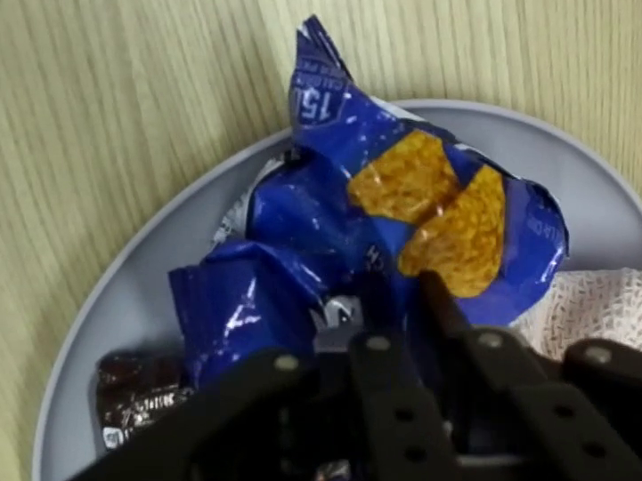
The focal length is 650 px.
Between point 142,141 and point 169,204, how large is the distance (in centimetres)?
2.4

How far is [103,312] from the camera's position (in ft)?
0.669

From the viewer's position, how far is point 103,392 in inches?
8.20

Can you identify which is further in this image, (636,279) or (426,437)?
(636,279)

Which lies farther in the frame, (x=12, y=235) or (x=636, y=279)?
(x=636, y=279)

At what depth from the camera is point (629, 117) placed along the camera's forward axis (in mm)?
263

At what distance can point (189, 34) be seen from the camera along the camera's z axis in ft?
0.656

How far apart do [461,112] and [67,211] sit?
5.27 inches

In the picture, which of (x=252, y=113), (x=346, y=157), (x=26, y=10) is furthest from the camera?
(x=252, y=113)

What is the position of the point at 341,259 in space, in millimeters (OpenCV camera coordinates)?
(5, 5, 163)

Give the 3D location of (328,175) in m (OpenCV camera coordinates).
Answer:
(0.002, -0.016, 0.162)

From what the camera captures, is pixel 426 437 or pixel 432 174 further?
pixel 432 174

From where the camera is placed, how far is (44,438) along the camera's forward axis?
20.5cm

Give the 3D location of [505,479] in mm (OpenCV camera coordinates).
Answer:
(26, 34, 93)

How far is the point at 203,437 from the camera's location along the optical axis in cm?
9.9

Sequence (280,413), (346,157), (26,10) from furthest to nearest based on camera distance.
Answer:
(26,10) → (346,157) → (280,413)

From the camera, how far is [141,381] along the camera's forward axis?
20.9 centimetres

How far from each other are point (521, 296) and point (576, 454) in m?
0.092

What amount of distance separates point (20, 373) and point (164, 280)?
0.193ft

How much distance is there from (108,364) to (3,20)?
11.1cm

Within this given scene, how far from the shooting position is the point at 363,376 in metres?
0.111

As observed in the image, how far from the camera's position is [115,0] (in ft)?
0.624

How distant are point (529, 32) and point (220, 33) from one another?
0.368 feet
